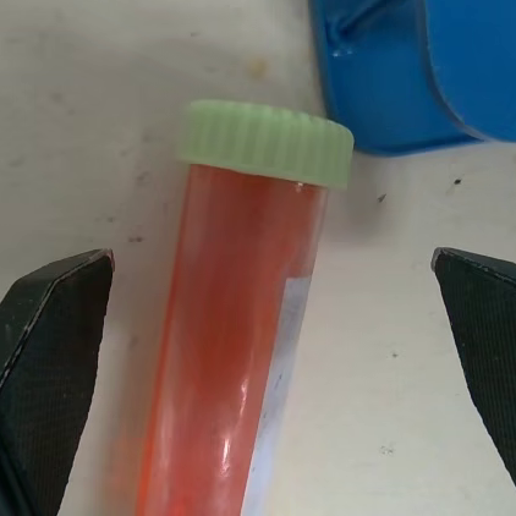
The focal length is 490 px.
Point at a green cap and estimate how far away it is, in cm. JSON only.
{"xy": [256, 140], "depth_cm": 9.1}
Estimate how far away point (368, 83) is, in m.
0.12
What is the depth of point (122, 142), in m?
0.11
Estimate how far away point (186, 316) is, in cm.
10.1
